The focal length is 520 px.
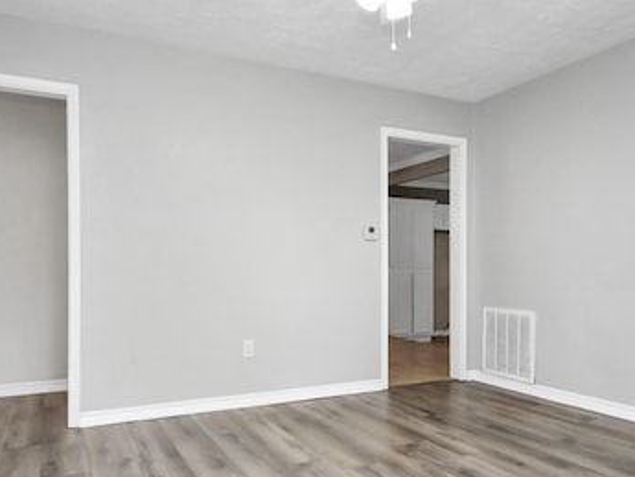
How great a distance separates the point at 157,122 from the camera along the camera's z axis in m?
3.43

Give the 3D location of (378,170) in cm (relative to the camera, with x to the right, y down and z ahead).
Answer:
(48, -53, 419)

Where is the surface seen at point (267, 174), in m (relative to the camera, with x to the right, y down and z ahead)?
(-0.36, -0.45, 3.77)

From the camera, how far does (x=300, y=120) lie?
12.8 feet

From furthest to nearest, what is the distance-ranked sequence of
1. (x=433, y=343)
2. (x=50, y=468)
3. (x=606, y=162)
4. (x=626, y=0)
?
1. (x=433, y=343)
2. (x=606, y=162)
3. (x=626, y=0)
4. (x=50, y=468)

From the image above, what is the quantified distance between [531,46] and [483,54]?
0.99 feet

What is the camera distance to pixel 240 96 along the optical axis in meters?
3.71

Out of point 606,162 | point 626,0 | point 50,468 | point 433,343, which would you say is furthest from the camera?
point 433,343

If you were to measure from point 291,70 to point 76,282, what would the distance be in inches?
83.3

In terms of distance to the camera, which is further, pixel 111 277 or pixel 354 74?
pixel 354 74

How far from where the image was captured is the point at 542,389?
12.6ft

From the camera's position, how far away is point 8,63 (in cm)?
307

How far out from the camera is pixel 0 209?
390 centimetres

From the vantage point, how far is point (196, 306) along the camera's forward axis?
3464 millimetres

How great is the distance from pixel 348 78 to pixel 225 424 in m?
2.69

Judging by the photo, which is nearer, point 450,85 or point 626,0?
point 626,0

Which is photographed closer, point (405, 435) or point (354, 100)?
point (405, 435)

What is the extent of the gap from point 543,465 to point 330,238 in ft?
6.93

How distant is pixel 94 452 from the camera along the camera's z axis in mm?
2665

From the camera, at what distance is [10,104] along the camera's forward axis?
157 inches

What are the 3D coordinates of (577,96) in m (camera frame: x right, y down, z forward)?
(1.84, -1.00, 3.77)

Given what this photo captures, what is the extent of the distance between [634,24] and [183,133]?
287 centimetres

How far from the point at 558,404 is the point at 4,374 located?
4099 mm
